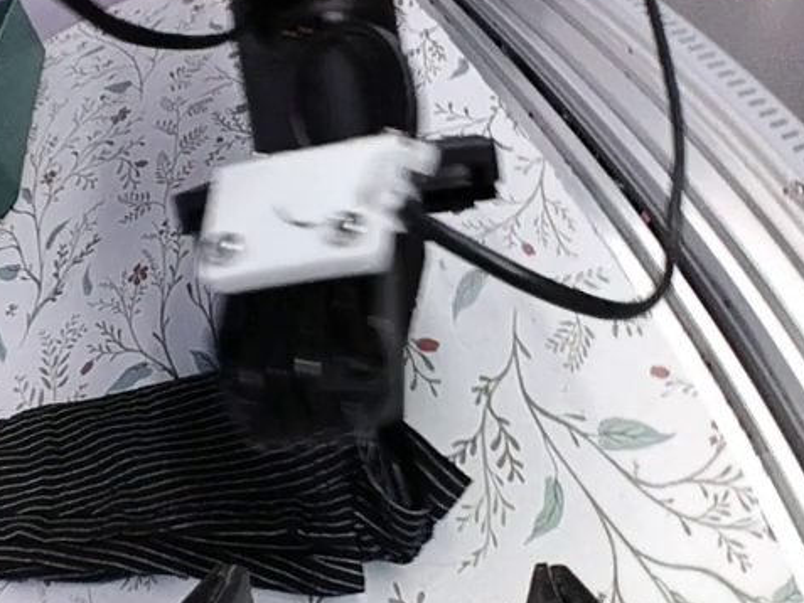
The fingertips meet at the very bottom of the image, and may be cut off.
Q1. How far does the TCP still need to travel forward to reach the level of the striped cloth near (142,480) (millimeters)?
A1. 109 mm

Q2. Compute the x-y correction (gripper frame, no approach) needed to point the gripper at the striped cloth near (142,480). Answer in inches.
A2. 4 in to the left, 3 in down

